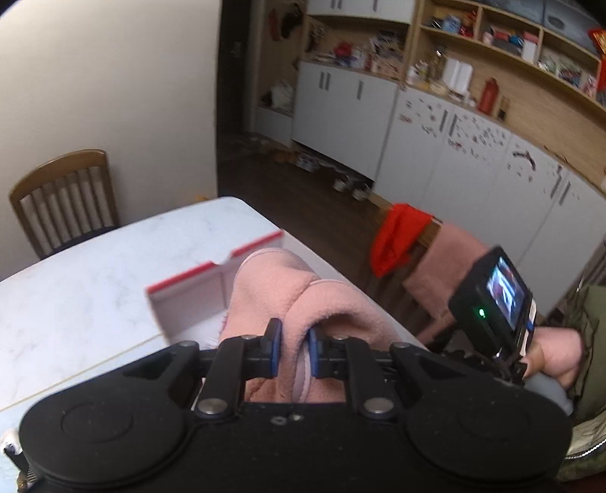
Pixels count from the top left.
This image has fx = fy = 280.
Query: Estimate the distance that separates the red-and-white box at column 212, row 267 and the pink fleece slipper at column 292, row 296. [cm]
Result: 21.6 centimetres
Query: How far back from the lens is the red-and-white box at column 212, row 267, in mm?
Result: 325 millimetres
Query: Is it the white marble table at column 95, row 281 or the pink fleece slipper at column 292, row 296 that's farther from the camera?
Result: the white marble table
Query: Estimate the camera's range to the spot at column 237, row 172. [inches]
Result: 91.6 inches
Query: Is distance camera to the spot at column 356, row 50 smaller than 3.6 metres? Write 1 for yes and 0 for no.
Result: 1
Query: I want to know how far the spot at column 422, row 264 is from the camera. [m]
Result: 0.632 metres
